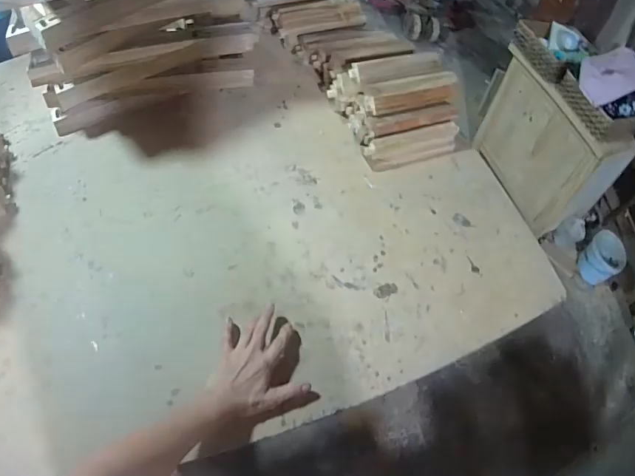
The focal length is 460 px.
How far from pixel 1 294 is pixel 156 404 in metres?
0.338

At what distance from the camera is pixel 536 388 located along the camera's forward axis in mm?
1498

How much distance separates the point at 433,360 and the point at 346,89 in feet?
1.802

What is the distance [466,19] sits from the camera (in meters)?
2.730

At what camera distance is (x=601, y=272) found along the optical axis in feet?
5.669

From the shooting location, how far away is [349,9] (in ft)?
3.485

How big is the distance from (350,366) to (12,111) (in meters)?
0.898

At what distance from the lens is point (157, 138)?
85.3 cm

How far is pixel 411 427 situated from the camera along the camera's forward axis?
1.410 m

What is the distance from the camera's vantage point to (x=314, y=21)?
101.0cm

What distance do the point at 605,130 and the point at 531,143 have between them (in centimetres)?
40.9

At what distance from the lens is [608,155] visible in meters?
1.435

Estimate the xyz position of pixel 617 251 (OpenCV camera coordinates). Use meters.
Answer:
(1.381, 0.061, 1.741)

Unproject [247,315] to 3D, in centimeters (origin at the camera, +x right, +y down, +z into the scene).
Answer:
(-10.8, 12.2, 70.4)

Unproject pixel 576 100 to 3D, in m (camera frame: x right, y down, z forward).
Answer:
(0.974, -0.484, 1.423)

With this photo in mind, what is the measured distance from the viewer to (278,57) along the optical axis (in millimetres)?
1036

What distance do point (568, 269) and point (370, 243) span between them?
1494mm
